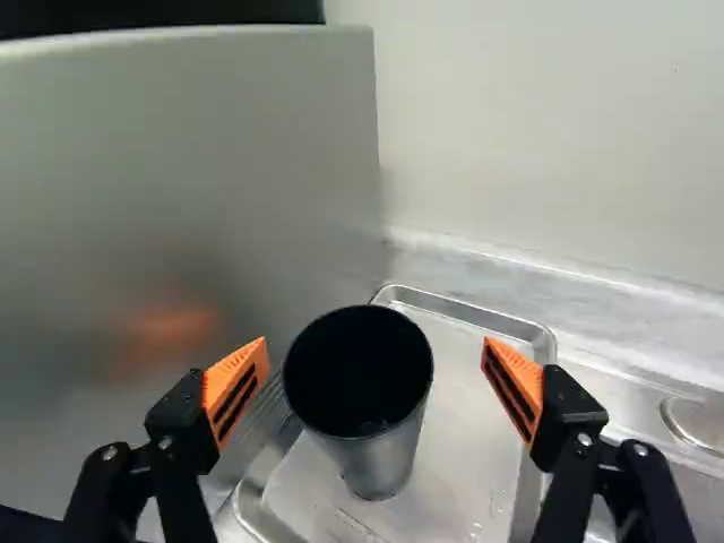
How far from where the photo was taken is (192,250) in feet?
0.480

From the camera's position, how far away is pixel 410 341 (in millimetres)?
183

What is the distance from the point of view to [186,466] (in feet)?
0.314

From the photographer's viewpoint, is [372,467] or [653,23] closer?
[372,467]

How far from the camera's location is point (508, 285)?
0.364 meters

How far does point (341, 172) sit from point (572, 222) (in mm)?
269

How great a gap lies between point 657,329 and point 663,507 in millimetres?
330

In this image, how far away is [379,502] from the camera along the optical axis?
0.789ft

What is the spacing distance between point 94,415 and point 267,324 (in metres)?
0.104

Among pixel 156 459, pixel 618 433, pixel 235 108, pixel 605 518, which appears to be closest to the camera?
pixel 156 459

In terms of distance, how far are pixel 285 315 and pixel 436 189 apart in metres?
0.257

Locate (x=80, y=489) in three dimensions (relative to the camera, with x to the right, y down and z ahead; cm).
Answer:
(-9.9, 7.0, 8.7)

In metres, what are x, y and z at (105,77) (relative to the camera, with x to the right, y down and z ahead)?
(-0.102, -0.079, 0.099)

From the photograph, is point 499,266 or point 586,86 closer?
point 586,86

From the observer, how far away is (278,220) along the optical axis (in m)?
0.193

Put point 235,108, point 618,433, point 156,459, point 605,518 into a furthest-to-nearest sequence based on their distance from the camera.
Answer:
point 618,433 → point 605,518 → point 235,108 → point 156,459

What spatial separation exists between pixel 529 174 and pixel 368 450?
0.319m

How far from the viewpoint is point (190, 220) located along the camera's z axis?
0.141m

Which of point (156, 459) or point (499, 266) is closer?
point (156, 459)

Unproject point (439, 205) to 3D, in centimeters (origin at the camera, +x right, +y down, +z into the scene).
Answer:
(9.2, -10.7, 37.3)

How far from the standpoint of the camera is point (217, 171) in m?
0.147

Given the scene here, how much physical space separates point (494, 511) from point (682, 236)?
32.6cm

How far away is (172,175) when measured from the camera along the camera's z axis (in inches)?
5.06
